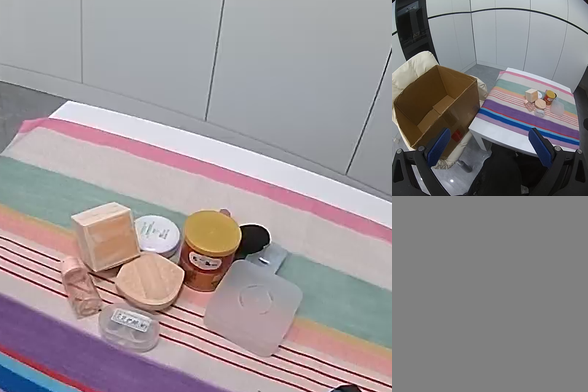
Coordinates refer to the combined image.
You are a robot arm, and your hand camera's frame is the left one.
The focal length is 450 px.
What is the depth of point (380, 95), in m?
1.02
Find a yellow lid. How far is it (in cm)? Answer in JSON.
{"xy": [209, 251], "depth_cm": 41.5}
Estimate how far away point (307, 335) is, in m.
0.42
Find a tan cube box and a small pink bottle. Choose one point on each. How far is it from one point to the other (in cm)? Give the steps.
Tan cube box: at (105, 236), depth ≈ 43.4 cm
Small pink bottle: at (79, 294), depth ≈ 43.8 cm
Difference in the image plane ≈ 6.2 cm
Depth difference = 43.8 - 43.4 = 0.4 cm
Distance = sqrt(difference in the image plane^2 + depth difference^2) = sqrt(6.2^2 + 0.4^2) = 6.2 cm
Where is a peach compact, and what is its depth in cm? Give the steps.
Location: (149, 283)
Edge pixels: (120, 267), (177, 296)
Apparent span = sqrt((177 - 120)^2 + (296 - 267)^2) = 64 px
True span ≈ 6.5 cm
Distance = focal length * true span / apparent span = 450 * 6.5 / 64 = 45.7 cm
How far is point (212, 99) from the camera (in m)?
1.31
